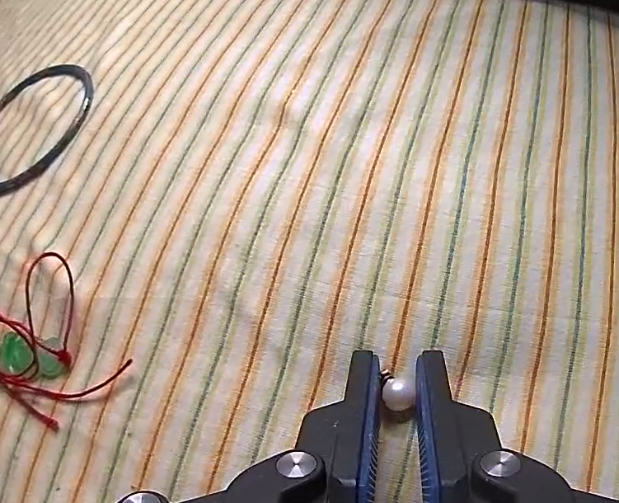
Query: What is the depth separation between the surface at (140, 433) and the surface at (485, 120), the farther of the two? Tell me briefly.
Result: 26 millimetres farther.
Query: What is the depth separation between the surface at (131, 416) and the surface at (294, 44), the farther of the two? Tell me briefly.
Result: 56 millimetres farther.
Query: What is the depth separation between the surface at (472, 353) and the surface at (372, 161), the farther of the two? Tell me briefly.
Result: 32 millimetres farther.
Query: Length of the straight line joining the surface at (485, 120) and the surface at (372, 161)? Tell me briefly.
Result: Approximately 40 millimetres.
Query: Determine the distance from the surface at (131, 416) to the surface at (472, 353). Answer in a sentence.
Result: I'd say 94 millimetres.
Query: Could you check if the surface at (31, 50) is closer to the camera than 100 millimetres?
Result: no
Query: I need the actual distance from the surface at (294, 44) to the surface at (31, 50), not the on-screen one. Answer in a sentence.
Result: The distance is about 157 millimetres.
